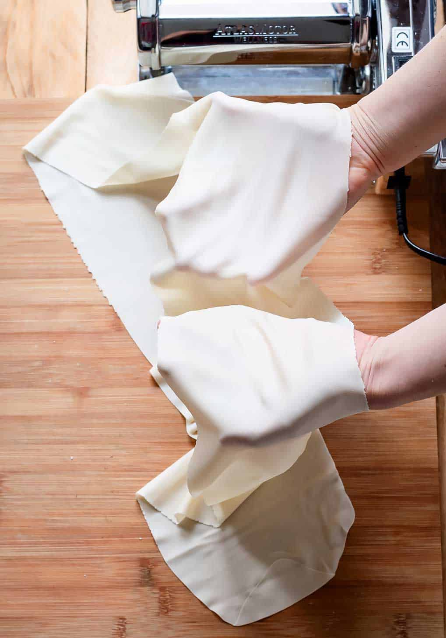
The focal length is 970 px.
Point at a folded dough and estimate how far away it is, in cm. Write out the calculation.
Location: (121, 258)
Edges: (94, 89), (286, 606)
Apparent size = √((286 - 94)² + (606 - 89)²) = 552 px
Physical size ≈ 43.0 cm
Distance from the camera = focal length × physical size / apparent size = 970 × 43.0 / 552 = 75.6 cm
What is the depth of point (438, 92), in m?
0.680
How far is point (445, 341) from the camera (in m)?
0.627
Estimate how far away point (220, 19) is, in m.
0.784
